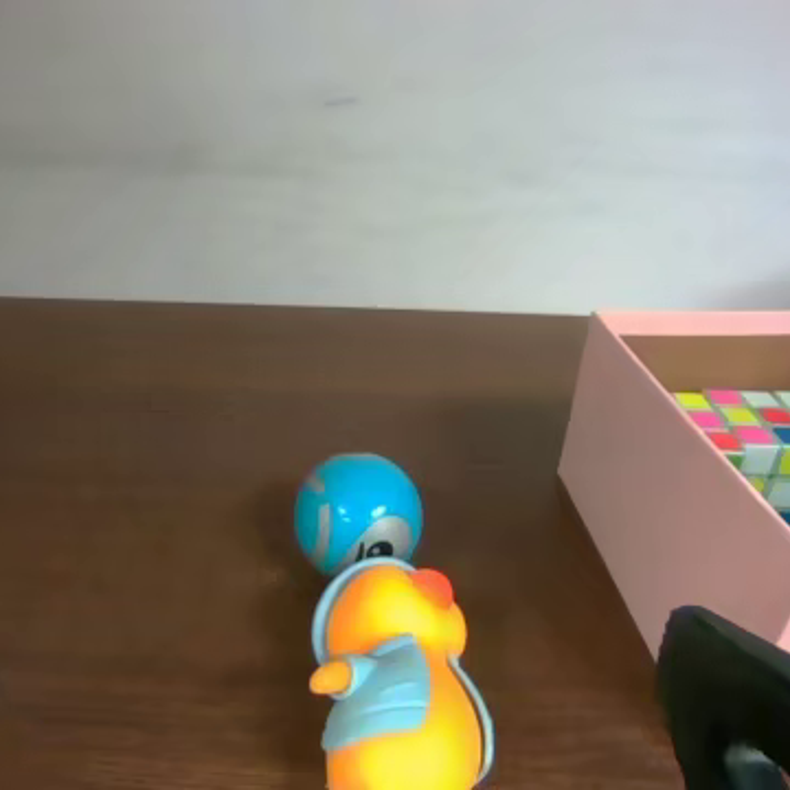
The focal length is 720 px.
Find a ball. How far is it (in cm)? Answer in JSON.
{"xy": [356, 501], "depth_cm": 31.4}
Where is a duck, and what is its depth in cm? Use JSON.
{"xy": [409, 734], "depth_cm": 22.1}
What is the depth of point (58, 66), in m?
0.55
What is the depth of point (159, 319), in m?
0.61
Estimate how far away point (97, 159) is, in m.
0.59
